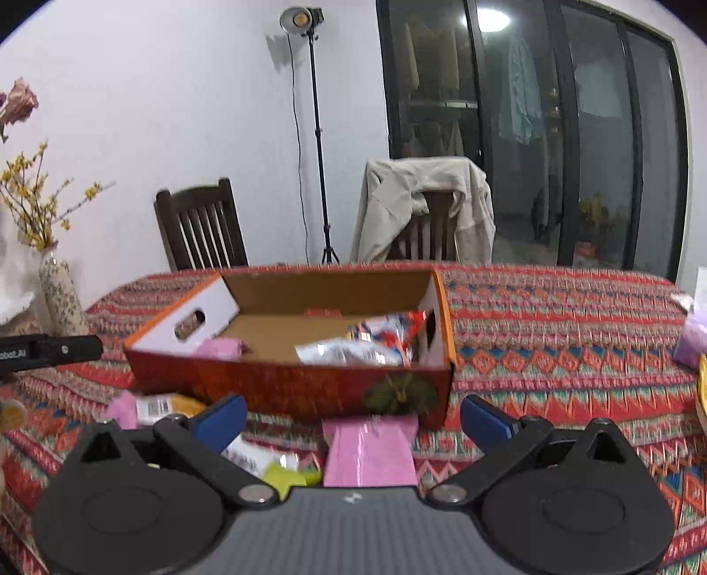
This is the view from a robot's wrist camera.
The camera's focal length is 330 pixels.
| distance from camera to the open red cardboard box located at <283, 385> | 10.1in |
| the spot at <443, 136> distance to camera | 70.0in |
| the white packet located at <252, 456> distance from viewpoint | 8.0in |
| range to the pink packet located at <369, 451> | 8.7in |
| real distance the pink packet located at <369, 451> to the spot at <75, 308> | 23.1in |
